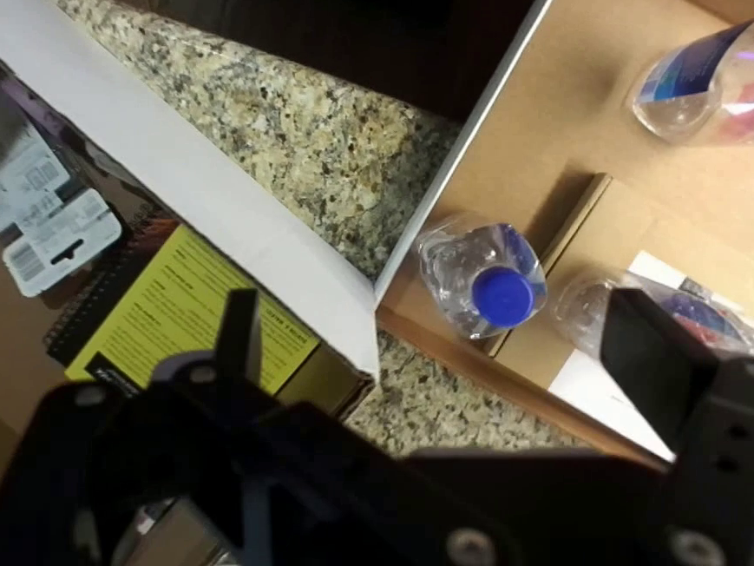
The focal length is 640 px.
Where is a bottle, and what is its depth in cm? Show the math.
Location: (748, 87)
Edge pixels: (749, 22), (749, 144)
Span in pixels = 144 − 22 = 122 px
True span ≈ 6.9 cm
Depth = focal length × true span / span in pixels = 640 × 6.9 / 122 = 36.2 cm
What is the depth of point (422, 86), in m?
1.31
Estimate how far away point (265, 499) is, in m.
0.10
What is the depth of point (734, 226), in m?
0.49
